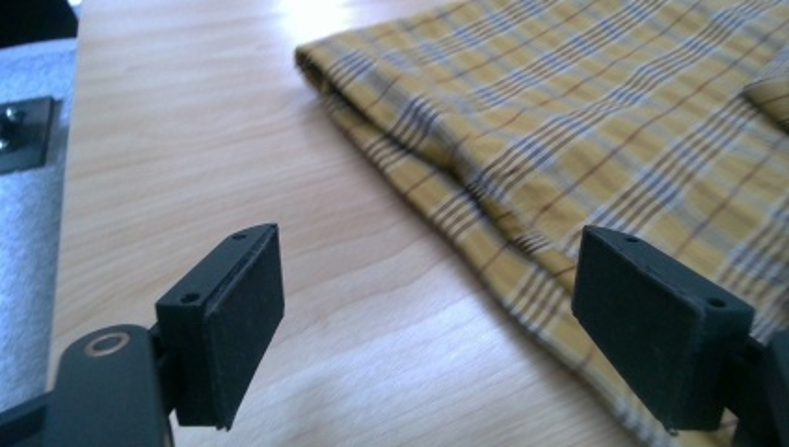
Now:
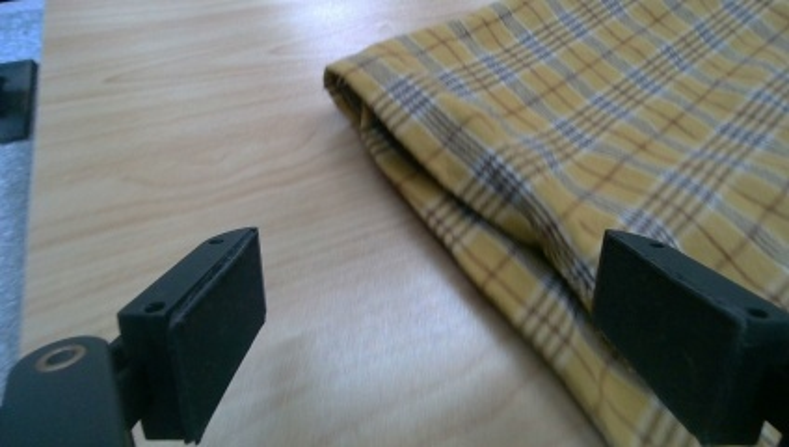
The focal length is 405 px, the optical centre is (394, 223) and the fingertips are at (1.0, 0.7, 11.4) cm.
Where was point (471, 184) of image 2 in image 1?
[399, 123]
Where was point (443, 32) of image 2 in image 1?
[392, 26]
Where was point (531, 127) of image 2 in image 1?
[454, 91]
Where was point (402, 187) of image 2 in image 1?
[351, 131]
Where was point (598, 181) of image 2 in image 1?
[501, 125]
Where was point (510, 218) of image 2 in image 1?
[428, 146]
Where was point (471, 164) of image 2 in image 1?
[397, 109]
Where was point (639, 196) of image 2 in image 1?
[529, 130]
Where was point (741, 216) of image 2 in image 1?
[605, 144]
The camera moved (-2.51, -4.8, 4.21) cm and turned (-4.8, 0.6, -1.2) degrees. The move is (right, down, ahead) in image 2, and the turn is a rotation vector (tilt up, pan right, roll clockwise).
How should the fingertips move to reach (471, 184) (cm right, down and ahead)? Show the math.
In image 1: (399, 123)
Lens distortion: small
Corrected for the turn = (399, 123) rotated by (4.8, -0.6, 1.2) degrees = (397, 86)
Shift in y = 86 - 184 = -98 px
Pixels from centre = 86 - 223 = -137 px
Depth = (focal length * move down - pixels from centre * move ahead) / shift = (405 * (-4.8) - (-137) * 4.21) / (-98) = (-1944 - (-576.77)) / (-98) = -1367.23 / (-98) = 14.0 cm
Right of the camera = (x - centre x) * depth / focal length = (471 - 394) * 14.0 / 405 = 2.7 cm
Down from the camera = (y - centre y) * depth / focal length = (184 - 223) * 14.0 / 405 = -1.3 cm
Offset = (right, down, depth) - fingertips = (2.7, -1.3, 14.0) - (1.0, 0.7, 11.4) = (1.7, -2.0, 2.6) cm
Between the fingers? no
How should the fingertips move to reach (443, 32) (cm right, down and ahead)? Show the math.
In image 1: (392, 26)
Lens distortion: small
Corrected for the turn = (392, 26) rotated by (4.8, -0.6, 1.2) degrees = (392, -18)
Shift in x = 392 - 443 = -51 px
Pixels from centre = 392 - 394 = -2 px
Depth = (focal length * move right - pixels from centre * move ahead) / shift = (405 * (-2.51) - (-2) * 4.21) / (-51) = (-1016.55 - (-8.42)) / (-51) = -1008.13 / (-51) = 19.8 cm
Right of the camera = (x - centre x) * depth / focal length = (443 - 394) * 19.8 / 405 = 2.4 cm
Down from the camera = (y - centre y) * depth / focal length = (32 - 223) * 19.8 / 405 = -9.3 cm
Offset = (right, down, depth) - fingertips = (2.4, -9.3, 19.8) - (1.0, 0.7, 11.4) = (1.4, -10.0, 8.4) cm
Between the fingers? no
